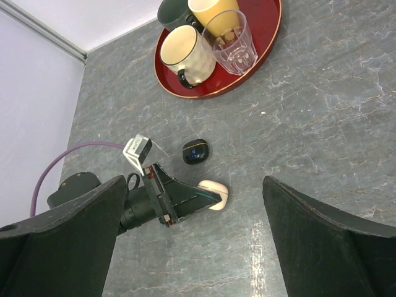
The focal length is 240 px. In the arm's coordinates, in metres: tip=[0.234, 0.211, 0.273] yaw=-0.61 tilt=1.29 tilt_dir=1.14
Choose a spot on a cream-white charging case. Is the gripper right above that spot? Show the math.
Cream-white charging case: at (223, 194)
Where the gripper would land: (289, 216)
Offset right in the picture ≈ -0.096 m
Offset up in the picture ≈ 0.039 m
Picture right, in the arm's axes = (cos(yaw), sin(yaw)) = (cos(-0.61), sin(-0.61)) = (0.820, -0.573)
Picture up, in the arm's axes = (-sin(yaw), cos(yaw)) = (0.573, 0.820)
Move = offset right · picture right + offset up · picture up = -0.096 · (0.820, -0.573) + 0.039 · (0.573, 0.820) = (-0.056, 0.087) m
Target = tip + move = (0.234, 0.211) + (-0.056, 0.087) = (0.178, 0.298) m
Length of the move = √((-0.056)² + 0.087²) = 0.103 m
Lined up (within 0.02 m)? 0.103 ≥ 0.02, so no
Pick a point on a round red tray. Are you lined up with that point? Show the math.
Round red tray: at (268, 31)
Where the gripper would land: (289, 216)
Offset right in the picture ≈ 0.014 m (measured parallel to the ground, though from here the point appears left of the landing spot)
Offset up in the picture ≈ 0.340 m
Picture right, in the arm's axes = (cos(yaw), sin(yaw)) = (cos(-0.61), sin(-0.61)) = (0.820, -0.573)
Picture up, in the arm's axes = (-sin(yaw), cos(yaw)) = (0.573, 0.820)
Move = offset right · picture right + offset up · picture up = 0.014 · (0.820, -0.573) + 0.340 · (0.573, 0.820) = (0.206, 0.271) m
Target = tip + move = (0.234, 0.211) + (0.206, 0.271) = (0.440, 0.482) m
Length of the move = √(0.206² + 0.271²) = 0.340 m
Lined up (within 0.02 m)? 0.340 ≥ 0.02, so no
